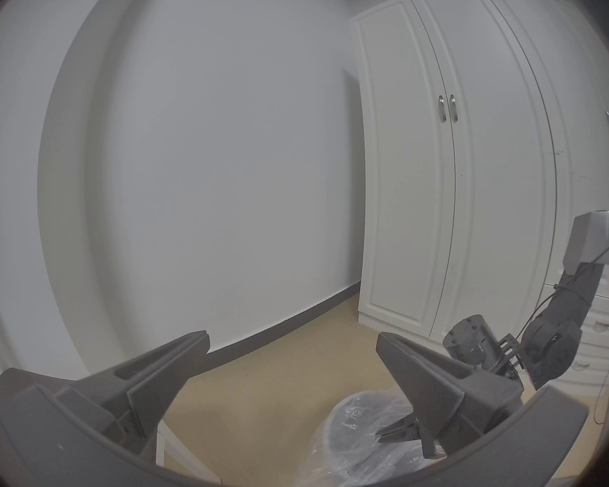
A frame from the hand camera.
- hey which is further back, point x=162, y=99 or point x=353, y=144
- point x=353, y=144
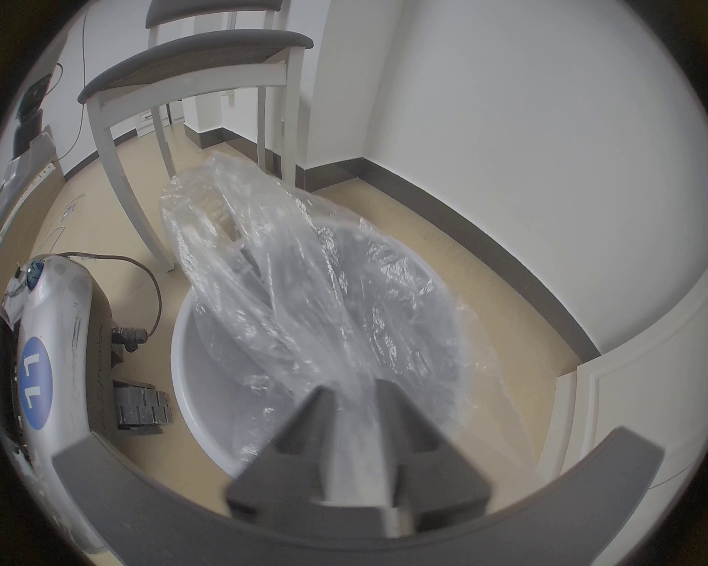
- hey which is further back, point x=429, y=272 or point x=492, y=268
- point x=492, y=268
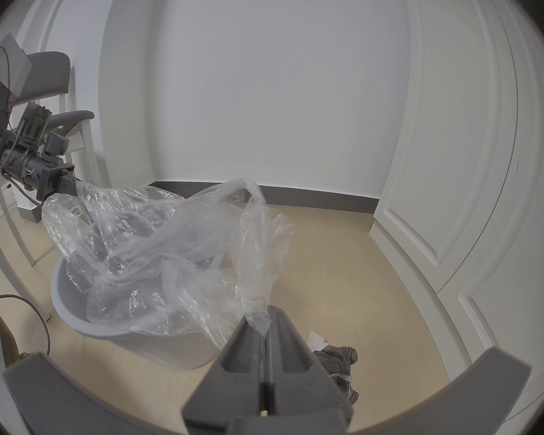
- hey which is further back, point x=346, y=338 or point x=269, y=140
- point x=269, y=140
